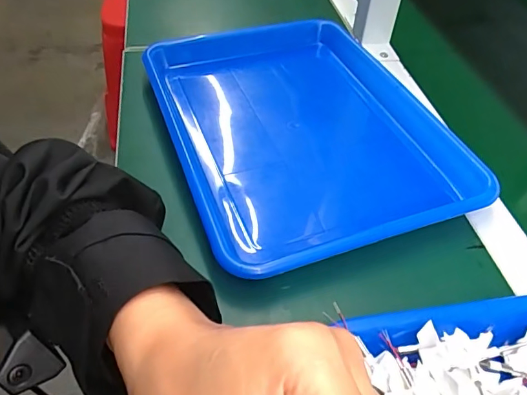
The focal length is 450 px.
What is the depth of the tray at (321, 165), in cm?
45.0
